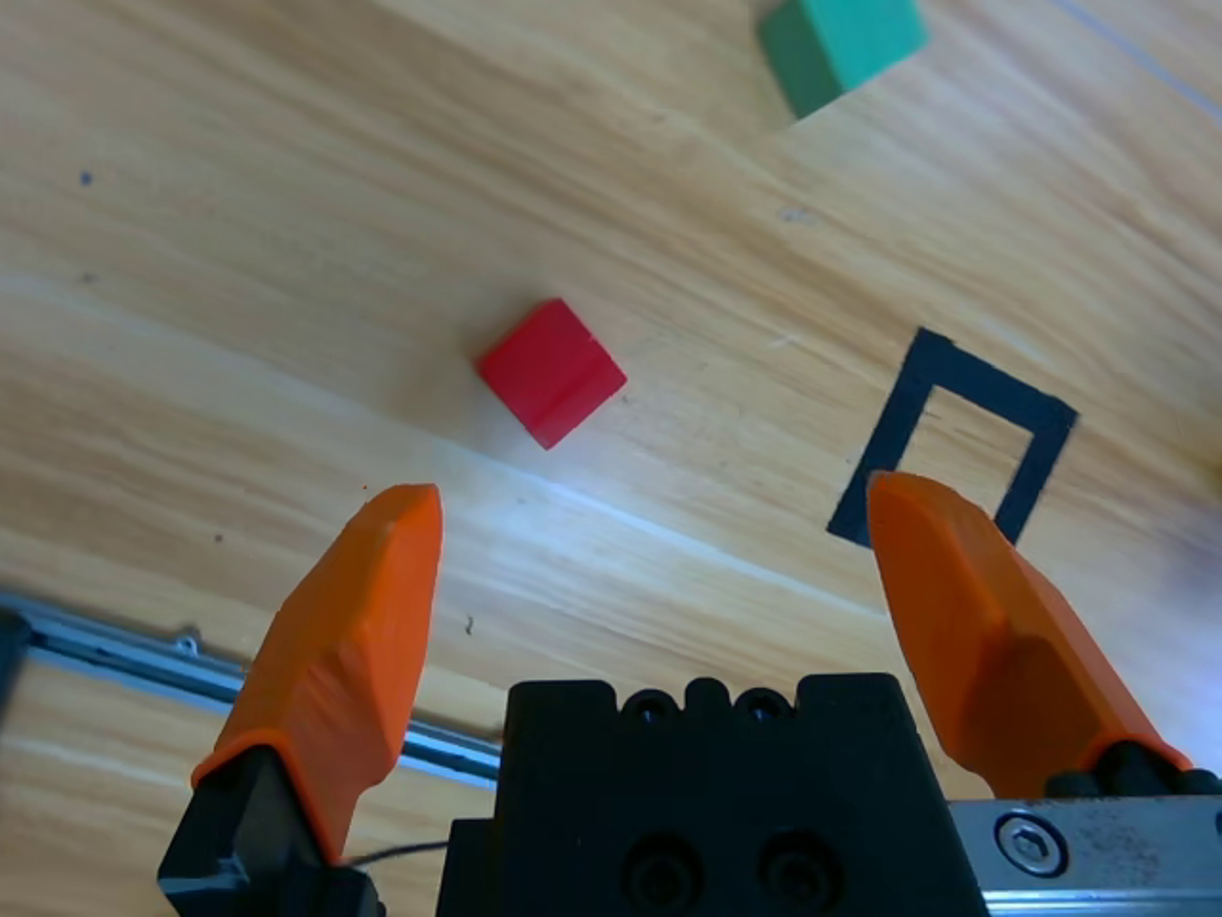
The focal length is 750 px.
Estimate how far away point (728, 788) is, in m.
0.068
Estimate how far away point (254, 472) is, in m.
0.289
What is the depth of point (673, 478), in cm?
32.7
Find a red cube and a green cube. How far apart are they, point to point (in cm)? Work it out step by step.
Red cube: pixel (548, 371), depth ≈ 27.5 cm
Green cube: pixel (825, 46), depth ≈ 26.9 cm
Gap across the image ≈ 15.4 cm
Depth gap = 27.5 - 26.9 = 0.6 cm
Total distance = √(gap across the image² + depth gap²) = √(15.4² + 0.6²) = 15.4 cm
